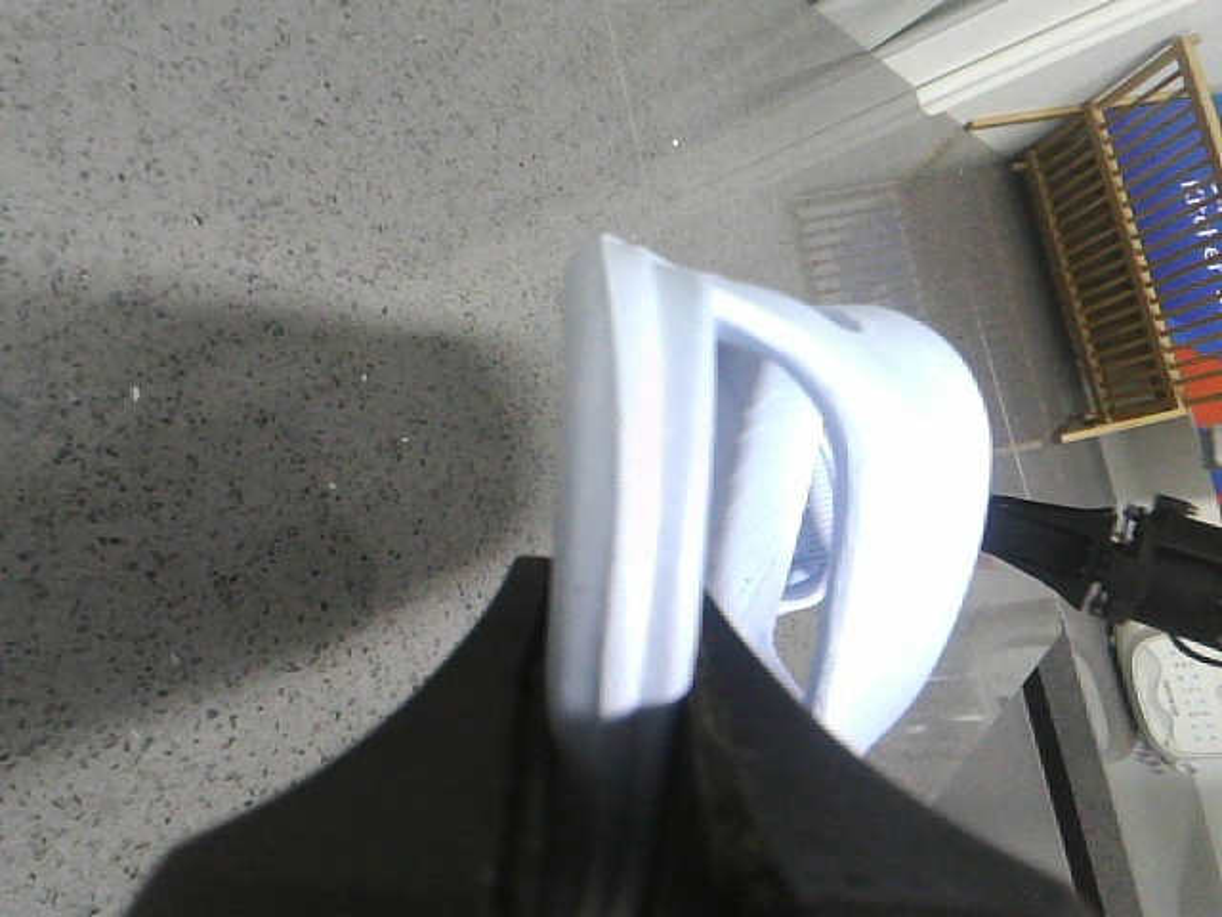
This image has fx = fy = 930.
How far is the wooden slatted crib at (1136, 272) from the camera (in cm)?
130.5
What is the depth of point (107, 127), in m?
0.269
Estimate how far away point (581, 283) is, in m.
0.106
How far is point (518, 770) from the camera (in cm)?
7.1
